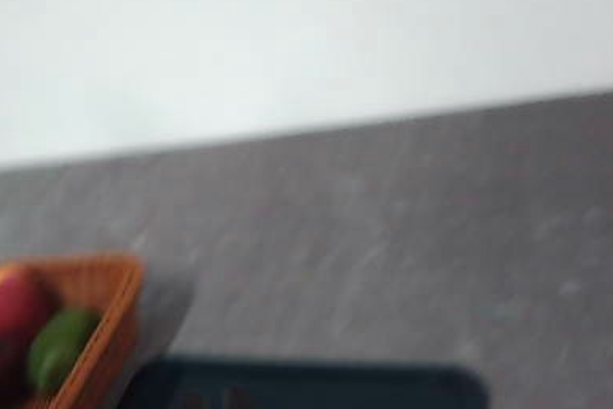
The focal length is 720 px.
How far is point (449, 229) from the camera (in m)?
0.613
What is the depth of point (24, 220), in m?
0.891
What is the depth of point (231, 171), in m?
0.819
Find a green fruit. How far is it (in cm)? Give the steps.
Position in the image: (59, 346)
Endpoints: (34, 388), (78, 309)
Span in pixels = √((78 − 34)² + (388 − 309)²) = 90 px
Physical span ≈ 7.1 cm
Depth = focal length × physical span ÷ span in pixels = 720 × 7.1 ÷ 90 = 56.8 cm
